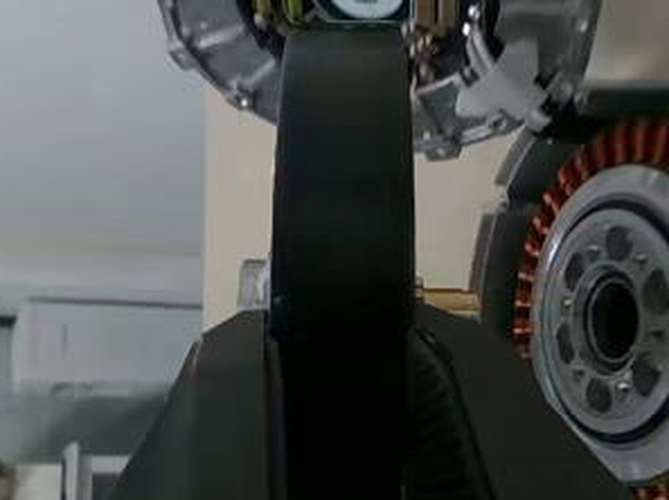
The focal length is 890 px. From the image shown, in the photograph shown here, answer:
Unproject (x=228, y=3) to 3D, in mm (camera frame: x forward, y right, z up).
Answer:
(185, -22, 52)

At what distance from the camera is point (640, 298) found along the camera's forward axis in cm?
17.0

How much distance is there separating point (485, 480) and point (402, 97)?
0.046 metres

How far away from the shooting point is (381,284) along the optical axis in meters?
0.088

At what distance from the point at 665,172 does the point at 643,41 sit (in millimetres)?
55

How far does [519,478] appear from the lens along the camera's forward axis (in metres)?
0.069

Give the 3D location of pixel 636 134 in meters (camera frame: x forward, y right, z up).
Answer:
(0.178, 0.057, 0.022)

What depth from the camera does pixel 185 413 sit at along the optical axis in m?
0.072

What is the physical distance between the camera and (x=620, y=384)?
17.5 centimetres

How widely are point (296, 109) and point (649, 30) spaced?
138 mm

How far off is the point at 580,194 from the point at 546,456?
0.126 meters

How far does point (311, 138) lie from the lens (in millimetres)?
95

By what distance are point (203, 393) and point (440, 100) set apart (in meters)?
0.138

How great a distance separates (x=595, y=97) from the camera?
0.182m

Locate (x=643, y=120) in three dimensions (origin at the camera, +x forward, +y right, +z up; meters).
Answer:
(0.176, 0.058, 0.025)

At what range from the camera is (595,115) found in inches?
7.39

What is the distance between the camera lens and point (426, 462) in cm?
8.1

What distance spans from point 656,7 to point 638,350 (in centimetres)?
8.3
